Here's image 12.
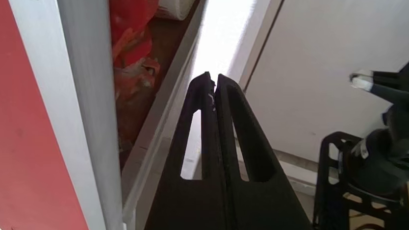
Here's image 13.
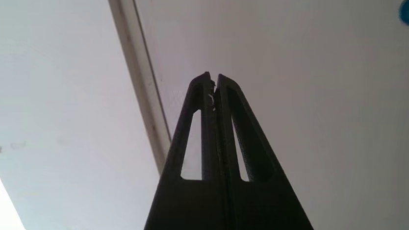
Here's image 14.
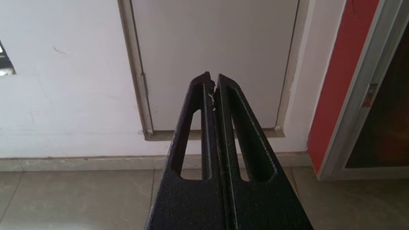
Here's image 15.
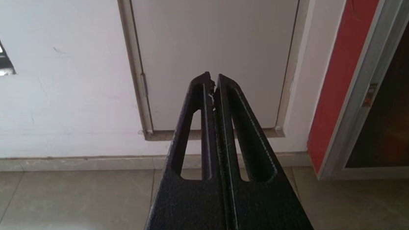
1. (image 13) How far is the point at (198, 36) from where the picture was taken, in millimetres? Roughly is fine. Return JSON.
{"estimate_mm": 578}
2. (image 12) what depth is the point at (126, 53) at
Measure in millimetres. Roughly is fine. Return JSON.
{"estimate_mm": 421}
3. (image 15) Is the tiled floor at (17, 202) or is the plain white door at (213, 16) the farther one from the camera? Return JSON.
{"estimate": "tiled floor"}
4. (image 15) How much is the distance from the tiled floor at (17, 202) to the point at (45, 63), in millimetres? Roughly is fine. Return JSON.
{"estimate_mm": 628}
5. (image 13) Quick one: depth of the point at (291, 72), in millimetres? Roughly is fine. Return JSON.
{"estimate_mm": 581}
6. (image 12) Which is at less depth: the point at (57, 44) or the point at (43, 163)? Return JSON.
{"estimate": "point at (57, 44)"}
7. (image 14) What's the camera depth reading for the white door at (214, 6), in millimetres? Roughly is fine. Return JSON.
{"estimate_mm": 955}
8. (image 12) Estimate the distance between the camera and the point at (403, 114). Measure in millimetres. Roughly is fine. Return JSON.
{"estimate_mm": 424}
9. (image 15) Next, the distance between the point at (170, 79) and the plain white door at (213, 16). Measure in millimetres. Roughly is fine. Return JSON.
{"estimate_mm": 281}
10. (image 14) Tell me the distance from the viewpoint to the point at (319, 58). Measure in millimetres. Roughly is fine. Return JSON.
{"estimate_mm": 1050}
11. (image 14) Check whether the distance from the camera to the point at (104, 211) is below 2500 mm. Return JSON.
{"estimate": true}
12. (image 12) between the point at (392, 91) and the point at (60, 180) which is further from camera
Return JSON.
{"estimate": "point at (392, 91)"}
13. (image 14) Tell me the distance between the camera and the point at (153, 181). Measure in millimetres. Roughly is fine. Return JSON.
{"estimate_mm": 1363}
